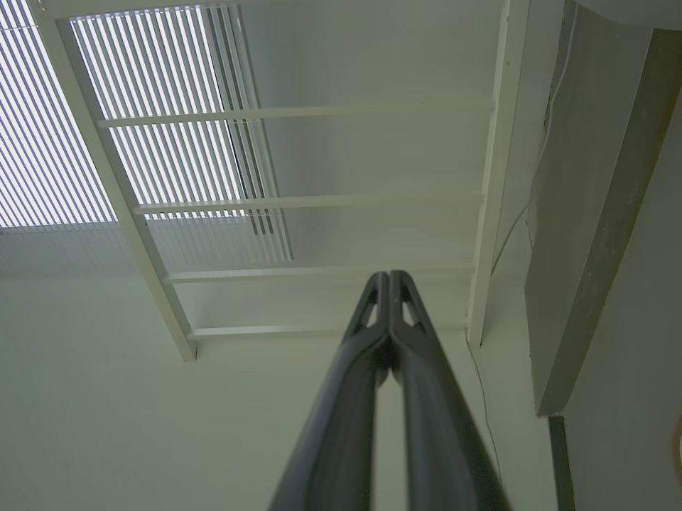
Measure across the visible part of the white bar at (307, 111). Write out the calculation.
Real size ≈ 81.2 cm
Endpoints: (97, 122), (493, 103)
Apparent size = √((493 − 97)² + (122 − 103)²) = 396 px
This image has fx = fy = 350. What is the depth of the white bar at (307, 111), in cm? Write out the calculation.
Depth = focal length × real size / apparent size = 350 × 81.2 / 396 = 71.8 cm
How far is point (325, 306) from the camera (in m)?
1.054
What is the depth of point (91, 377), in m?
1.017
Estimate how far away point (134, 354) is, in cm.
103.6
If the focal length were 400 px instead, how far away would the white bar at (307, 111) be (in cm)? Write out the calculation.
Depth = focal length × real size / apparent size = 400 × 81.2 / 396 = 82.0 cm
